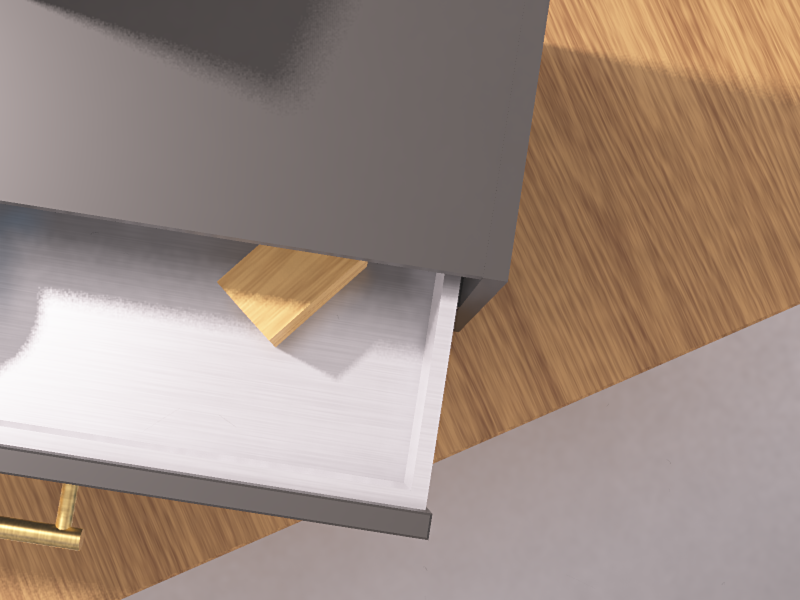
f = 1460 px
The straight-line distance between the block at (x=286, y=286) and the surface at (x=537, y=173) is 0.292 m.
The offset in depth of the surface at (x=537, y=173) relative to the surface at (x=359, y=291) is 0.179 m.
Looking at the surface at (x=364, y=421) and the surface at (x=22, y=122), the camera sits closer to the surface at (x=22, y=122).
